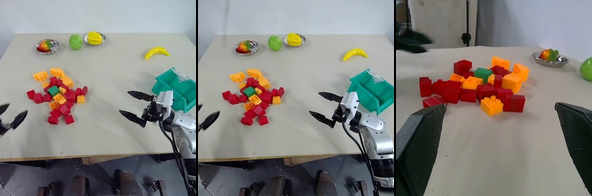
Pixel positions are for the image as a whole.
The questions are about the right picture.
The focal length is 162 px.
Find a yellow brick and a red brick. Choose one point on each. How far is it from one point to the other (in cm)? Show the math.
Yellow brick: at (491, 106), depth ≈ 29.7 cm
Red brick: at (513, 103), depth ≈ 31.2 cm
Difference in the image plane ≈ 4.3 cm
Depth difference = 31.2 − 29.7 = 1.5 cm
Straight-line distance = √(difference in the image plane² + depth difference²) = √(4.3² + 1.5²) = 4.6 cm
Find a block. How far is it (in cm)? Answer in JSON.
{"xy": [483, 74], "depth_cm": 39.4}
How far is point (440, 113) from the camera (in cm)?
9.1
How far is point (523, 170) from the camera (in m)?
0.20
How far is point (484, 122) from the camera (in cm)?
28.5
